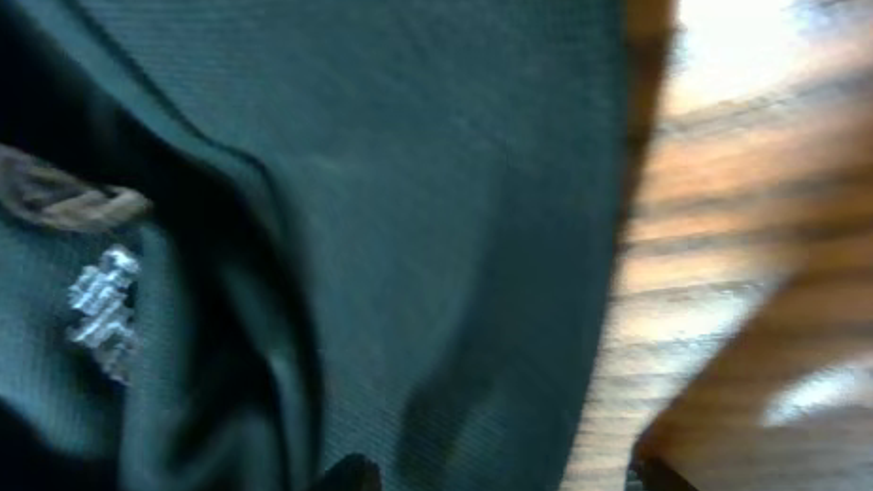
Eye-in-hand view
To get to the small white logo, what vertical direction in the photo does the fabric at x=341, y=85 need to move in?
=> down
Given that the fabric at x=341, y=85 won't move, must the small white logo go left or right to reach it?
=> right
